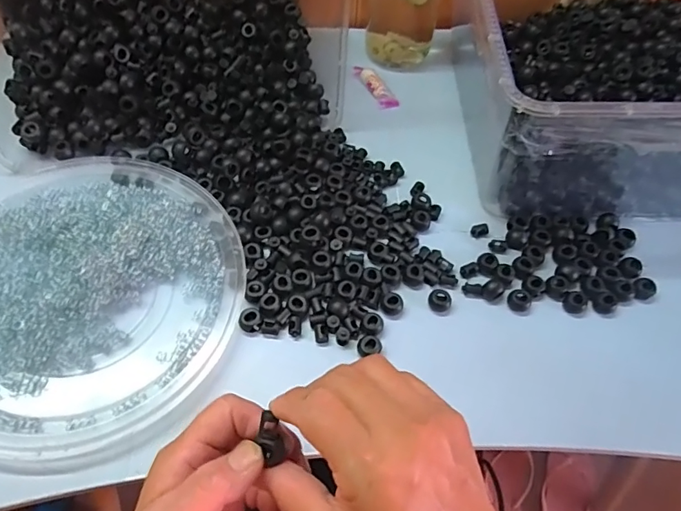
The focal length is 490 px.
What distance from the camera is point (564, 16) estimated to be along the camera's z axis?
1.680 ft

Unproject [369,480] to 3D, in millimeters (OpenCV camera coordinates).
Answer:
(12, 96, 209)

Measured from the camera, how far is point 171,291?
376 millimetres

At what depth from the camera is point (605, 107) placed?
0.976 feet

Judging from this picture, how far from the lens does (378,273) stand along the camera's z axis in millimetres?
389

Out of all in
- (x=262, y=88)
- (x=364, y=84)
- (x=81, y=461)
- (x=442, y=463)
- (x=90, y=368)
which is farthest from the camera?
(x=364, y=84)

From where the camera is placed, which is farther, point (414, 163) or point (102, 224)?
point (414, 163)

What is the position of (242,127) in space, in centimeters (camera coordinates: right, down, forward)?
(-9.1, -11.8, 45.4)

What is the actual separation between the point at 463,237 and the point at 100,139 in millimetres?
327

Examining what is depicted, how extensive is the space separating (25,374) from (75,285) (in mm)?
66

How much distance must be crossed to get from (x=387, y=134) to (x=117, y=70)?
0.830 feet

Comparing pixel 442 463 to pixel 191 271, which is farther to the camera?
pixel 191 271

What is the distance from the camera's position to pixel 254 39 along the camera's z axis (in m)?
0.47

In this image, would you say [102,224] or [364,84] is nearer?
[102,224]

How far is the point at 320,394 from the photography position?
23.0 centimetres

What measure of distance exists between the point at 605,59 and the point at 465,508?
0.45 metres

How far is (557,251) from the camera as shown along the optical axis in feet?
1.34

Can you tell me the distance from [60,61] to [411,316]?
37.3 centimetres

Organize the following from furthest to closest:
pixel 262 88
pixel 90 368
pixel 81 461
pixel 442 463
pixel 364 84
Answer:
pixel 364 84, pixel 262 88, pixel 90 368, pixel 81 461, pixel 442 463

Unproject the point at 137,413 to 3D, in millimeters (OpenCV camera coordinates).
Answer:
(-134, 104, 323)

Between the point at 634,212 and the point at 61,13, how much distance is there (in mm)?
532

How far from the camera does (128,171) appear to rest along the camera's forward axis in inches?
16.86

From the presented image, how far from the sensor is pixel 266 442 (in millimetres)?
252
